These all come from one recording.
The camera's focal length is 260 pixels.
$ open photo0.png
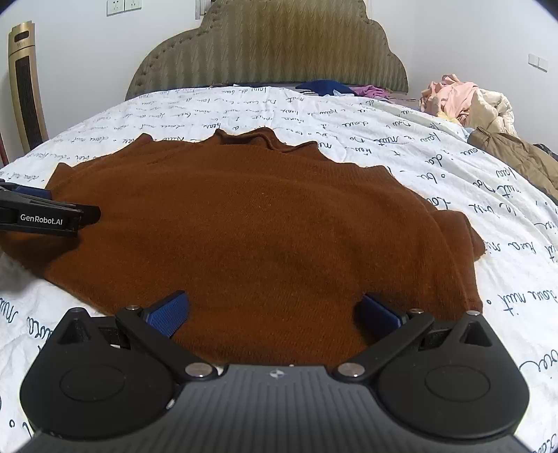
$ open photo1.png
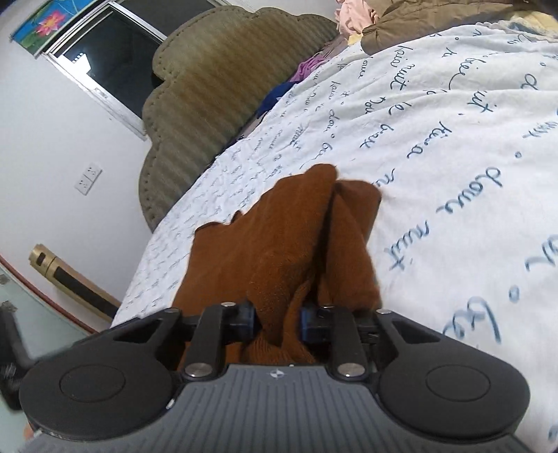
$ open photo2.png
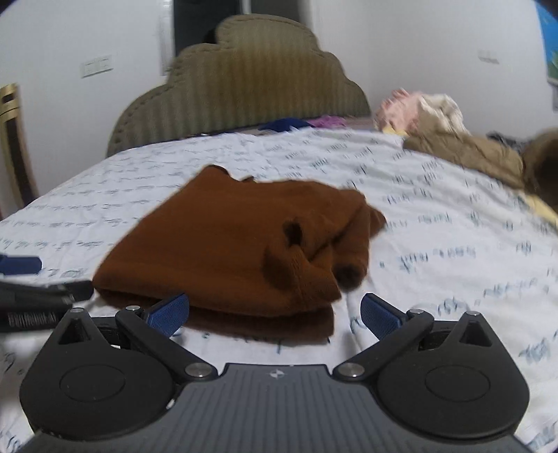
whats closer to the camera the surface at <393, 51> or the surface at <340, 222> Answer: The closer one is the surface at <340, 222>.
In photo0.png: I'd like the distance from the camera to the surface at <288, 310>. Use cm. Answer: 13.8 centimetres, roughly.
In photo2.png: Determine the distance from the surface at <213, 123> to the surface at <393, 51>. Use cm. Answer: About 175.2 centimetres, straight-line.
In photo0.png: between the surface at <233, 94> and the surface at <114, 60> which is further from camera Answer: I think the surface at <114, 60>.
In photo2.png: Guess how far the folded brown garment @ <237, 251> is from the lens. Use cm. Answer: I'd estimate 20.8 centimetres.
